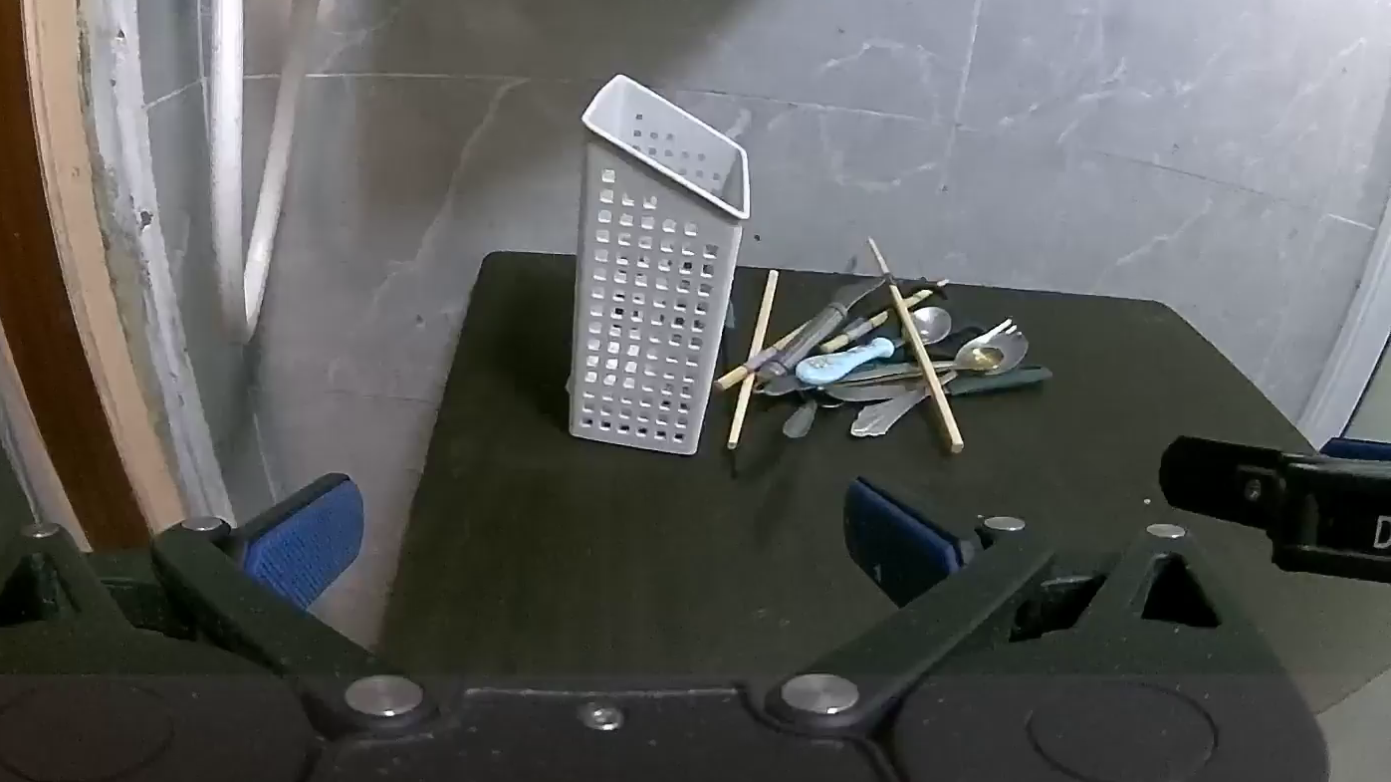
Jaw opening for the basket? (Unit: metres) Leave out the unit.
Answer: 0.072
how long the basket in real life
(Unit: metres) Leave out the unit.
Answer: 0.198
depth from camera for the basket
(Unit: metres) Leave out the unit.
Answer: 0.325
